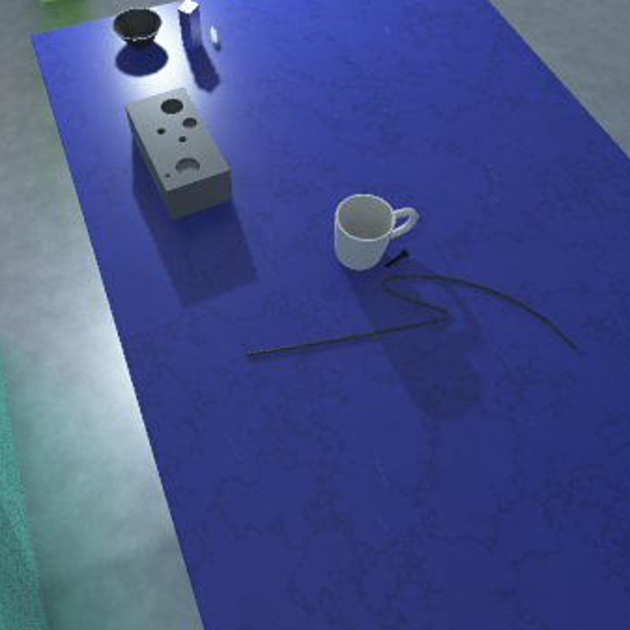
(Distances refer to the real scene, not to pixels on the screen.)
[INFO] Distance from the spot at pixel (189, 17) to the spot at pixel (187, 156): 28.7 cm
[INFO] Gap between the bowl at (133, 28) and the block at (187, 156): 15.6 cm
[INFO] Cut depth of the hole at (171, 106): 1.7 cm
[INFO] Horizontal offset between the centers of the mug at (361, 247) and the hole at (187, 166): 24.4 cm
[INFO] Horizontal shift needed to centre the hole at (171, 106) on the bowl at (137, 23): 23.0 cm
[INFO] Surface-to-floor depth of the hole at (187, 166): 0.6 cm
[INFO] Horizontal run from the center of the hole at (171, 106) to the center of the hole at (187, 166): 11.7 cm
